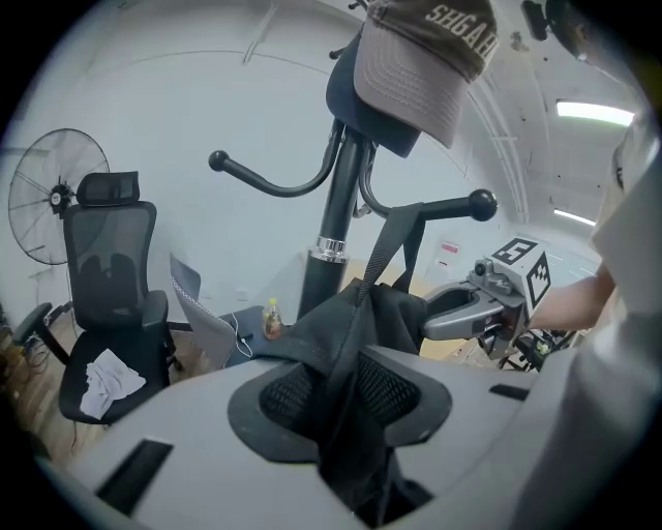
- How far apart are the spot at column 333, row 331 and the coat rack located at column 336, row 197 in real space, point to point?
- 0.128 meters
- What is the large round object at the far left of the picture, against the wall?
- It is an electric fan with a wire guard.
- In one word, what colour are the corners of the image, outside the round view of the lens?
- Black
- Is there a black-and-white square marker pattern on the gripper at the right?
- Yes, there is.
